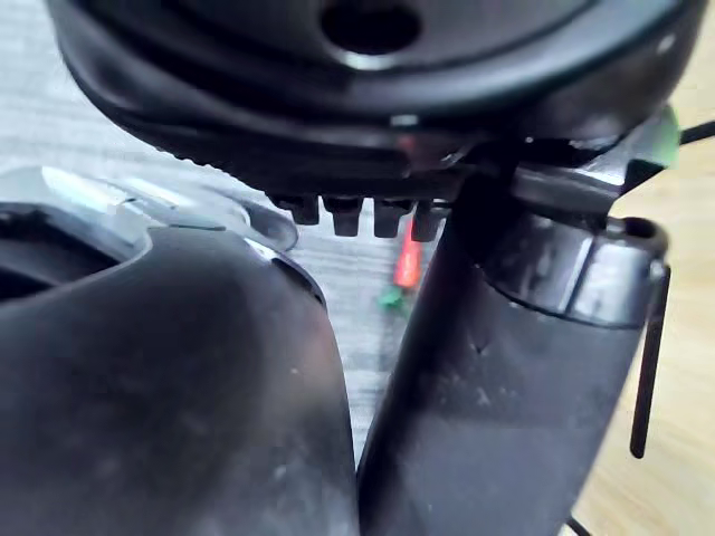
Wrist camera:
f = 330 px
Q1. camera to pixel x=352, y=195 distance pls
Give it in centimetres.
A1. 8.7 centimeters

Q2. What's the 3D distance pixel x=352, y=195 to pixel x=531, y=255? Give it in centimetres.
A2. 4.7 centimeters

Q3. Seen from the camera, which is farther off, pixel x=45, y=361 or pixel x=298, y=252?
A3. pixel x=298, y=252

